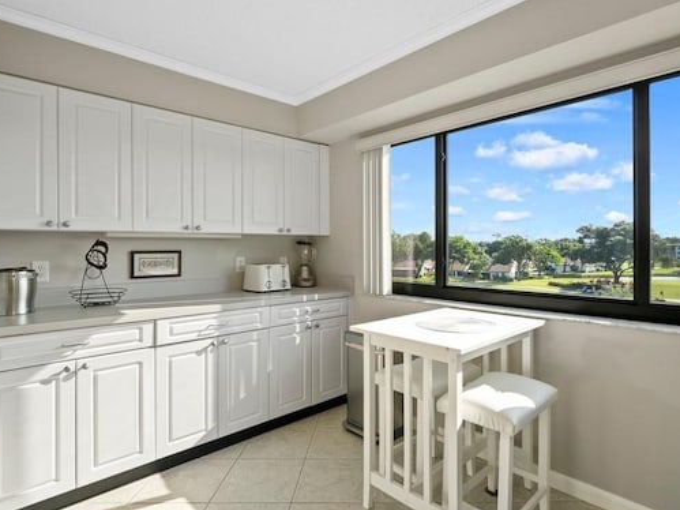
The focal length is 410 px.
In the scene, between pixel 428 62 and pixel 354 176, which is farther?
pixel 354 176

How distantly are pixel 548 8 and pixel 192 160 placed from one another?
2.27 meters

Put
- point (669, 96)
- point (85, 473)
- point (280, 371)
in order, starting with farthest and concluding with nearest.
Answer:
1. point (280, 371)
2. point (85, 473)
3. point (669, 96)

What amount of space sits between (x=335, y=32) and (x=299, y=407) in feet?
8.14

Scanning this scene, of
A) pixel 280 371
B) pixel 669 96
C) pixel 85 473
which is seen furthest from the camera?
pixel 280 371

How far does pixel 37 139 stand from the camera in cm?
230

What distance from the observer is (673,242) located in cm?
178

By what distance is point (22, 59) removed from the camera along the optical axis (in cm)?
227

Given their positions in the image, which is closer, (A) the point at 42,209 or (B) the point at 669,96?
(B) the point at 669,96

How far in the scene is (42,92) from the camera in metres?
2.31

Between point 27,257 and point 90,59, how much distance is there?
120 centimetres

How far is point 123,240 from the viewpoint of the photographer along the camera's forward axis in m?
2.87

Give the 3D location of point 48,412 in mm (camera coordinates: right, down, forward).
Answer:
(-1359, 737, 2059)

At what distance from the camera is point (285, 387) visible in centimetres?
295

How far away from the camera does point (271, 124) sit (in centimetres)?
328

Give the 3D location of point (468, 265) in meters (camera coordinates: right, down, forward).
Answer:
(0.88, 0.07, 2.71)

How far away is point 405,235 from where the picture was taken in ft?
10.4

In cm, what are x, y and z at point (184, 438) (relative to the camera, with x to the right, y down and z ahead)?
(-89, 107, 250)

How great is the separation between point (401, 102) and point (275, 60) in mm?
855

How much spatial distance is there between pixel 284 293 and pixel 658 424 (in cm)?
235

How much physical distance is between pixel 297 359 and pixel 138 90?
205cm

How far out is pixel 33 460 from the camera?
2026 millimetres

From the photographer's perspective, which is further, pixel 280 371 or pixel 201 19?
pixel 280 371
